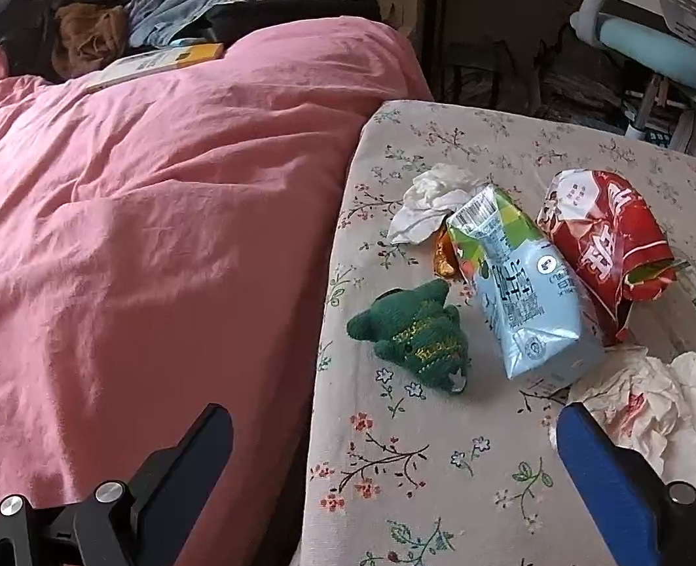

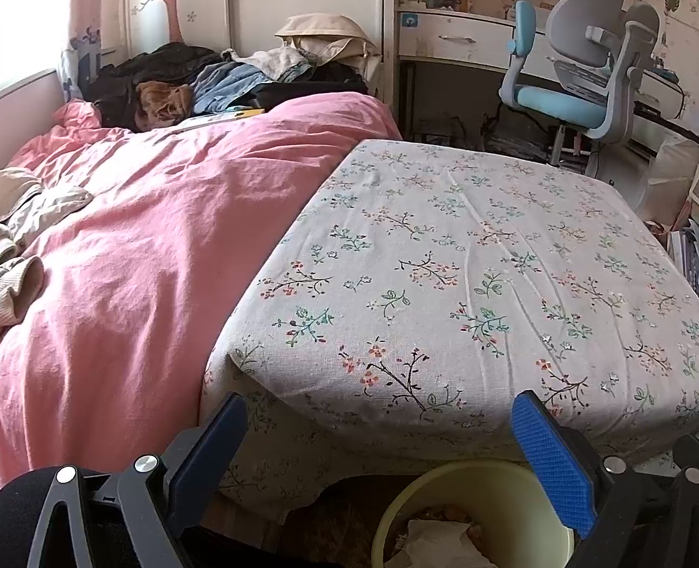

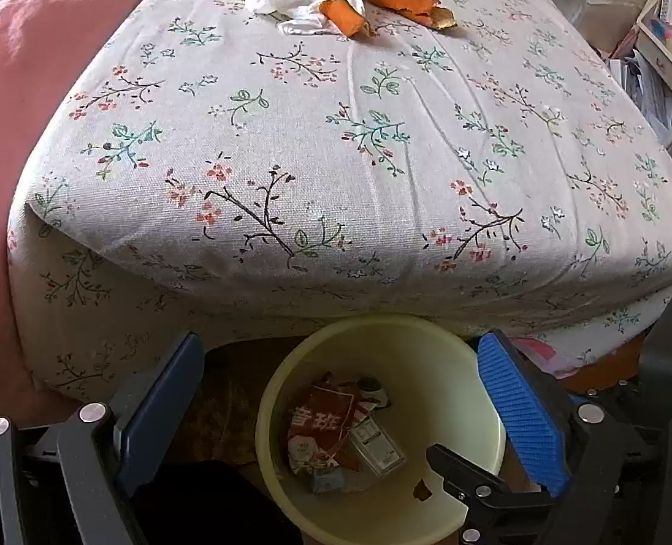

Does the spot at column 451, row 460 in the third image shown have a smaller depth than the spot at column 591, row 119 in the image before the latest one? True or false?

True.

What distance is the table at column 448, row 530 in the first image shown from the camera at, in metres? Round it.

About 0.16 m.

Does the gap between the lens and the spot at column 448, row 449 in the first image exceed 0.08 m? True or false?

True.

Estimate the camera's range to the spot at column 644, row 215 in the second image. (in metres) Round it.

About 0.73 m.

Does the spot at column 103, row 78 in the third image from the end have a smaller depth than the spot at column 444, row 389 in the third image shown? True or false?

False.

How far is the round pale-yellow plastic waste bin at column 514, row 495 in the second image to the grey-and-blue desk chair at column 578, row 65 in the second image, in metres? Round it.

About 1.02 m.

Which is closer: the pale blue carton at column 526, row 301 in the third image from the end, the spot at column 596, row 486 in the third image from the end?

The spot at column 596, row 486 in the third image from the end.

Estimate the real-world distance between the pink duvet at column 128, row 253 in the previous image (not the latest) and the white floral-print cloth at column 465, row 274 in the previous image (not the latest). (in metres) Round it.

About 0.33 m.

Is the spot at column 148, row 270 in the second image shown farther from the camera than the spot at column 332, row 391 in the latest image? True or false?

False.

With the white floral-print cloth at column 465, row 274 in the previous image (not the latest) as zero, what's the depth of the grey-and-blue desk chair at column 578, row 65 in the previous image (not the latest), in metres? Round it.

About 0.32 m.

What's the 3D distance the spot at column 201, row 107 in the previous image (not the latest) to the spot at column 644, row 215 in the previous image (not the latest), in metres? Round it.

About 1.47 m.

